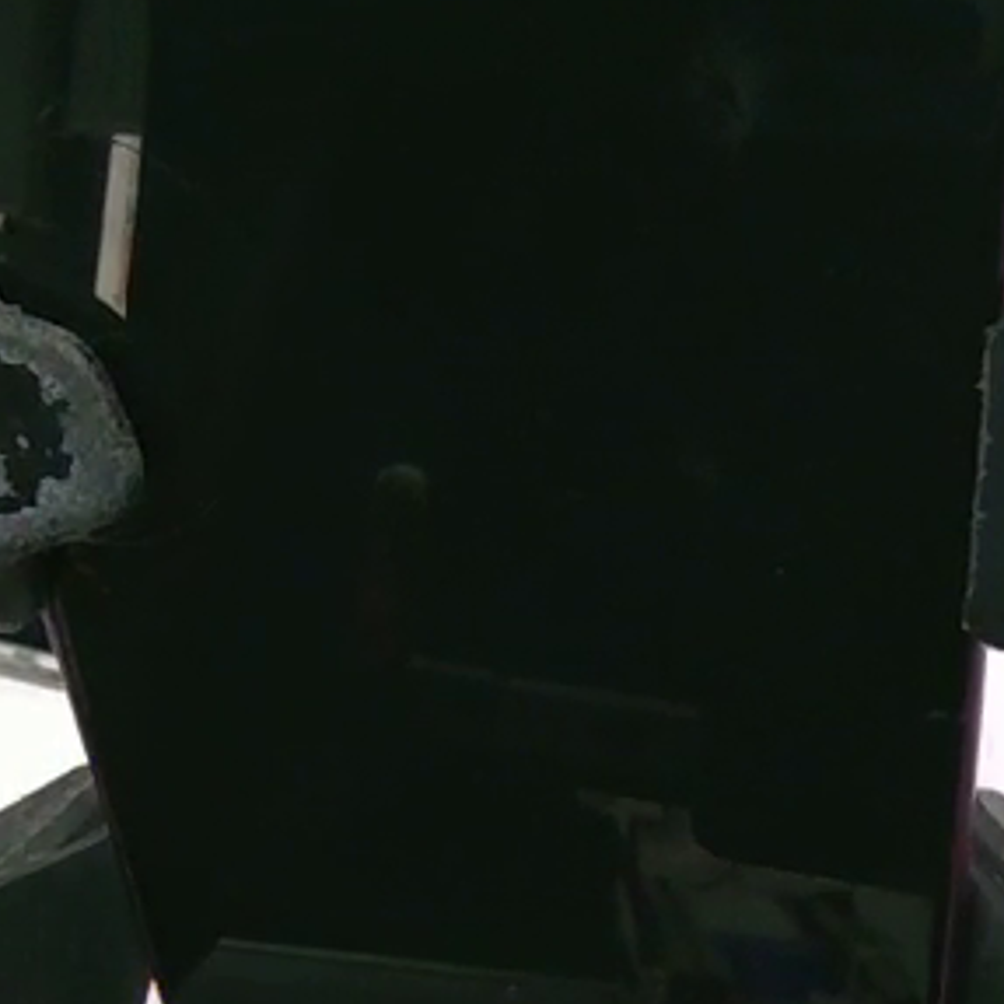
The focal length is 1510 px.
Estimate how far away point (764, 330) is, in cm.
9.7
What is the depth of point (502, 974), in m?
0.124
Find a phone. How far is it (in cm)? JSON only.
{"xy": [547, 92], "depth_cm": 9.1}
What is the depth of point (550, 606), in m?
0.108
